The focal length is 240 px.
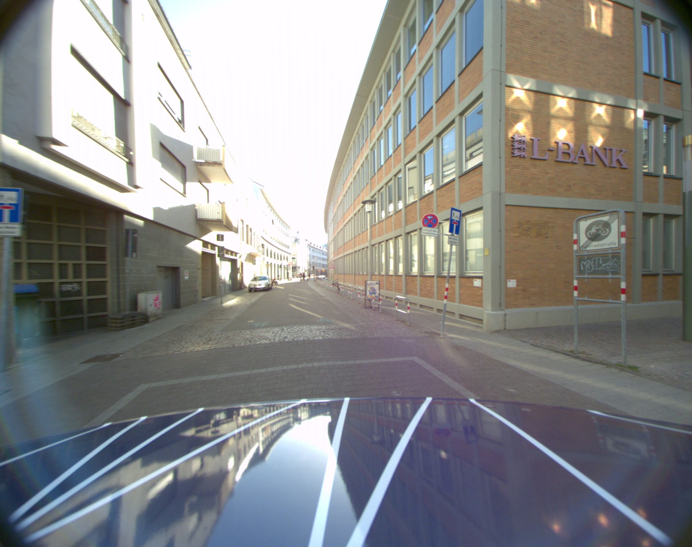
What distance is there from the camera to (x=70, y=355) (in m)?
5.40

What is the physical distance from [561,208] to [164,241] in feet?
45.9

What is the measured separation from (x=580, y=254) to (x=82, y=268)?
12.0 metres

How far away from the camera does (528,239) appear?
6.78m

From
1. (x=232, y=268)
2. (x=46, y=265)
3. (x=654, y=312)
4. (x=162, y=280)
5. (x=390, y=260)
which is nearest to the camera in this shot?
(x=46, y=265)

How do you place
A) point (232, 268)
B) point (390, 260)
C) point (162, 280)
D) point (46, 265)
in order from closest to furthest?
point (46, 265) < point (162, 280) < point (390, 260) < point (232, 268)

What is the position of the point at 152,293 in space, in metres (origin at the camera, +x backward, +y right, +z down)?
(-9.03, -7.26, 0.64)

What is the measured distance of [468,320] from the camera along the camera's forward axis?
7392mm

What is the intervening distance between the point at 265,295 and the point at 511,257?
15640 mm

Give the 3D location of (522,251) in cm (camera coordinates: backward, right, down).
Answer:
(-674, 485, -68)

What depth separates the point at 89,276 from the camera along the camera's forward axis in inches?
274

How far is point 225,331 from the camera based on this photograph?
7.50 meters

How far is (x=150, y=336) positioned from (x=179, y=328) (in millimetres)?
1008

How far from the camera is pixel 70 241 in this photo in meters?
6.67

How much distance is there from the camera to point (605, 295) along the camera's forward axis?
748 centimetres

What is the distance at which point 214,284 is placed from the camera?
14216mm

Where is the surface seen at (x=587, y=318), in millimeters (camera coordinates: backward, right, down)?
(-6991, 6906, 1207)

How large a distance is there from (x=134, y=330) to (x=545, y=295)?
12.3 meters

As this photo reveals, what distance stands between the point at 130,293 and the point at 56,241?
2140 millimetres

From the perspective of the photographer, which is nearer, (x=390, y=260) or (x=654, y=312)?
(x=654, y=312)

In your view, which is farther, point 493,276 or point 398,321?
point 398,321

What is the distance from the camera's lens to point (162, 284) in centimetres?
1039

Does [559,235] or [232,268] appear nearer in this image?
[559,235]
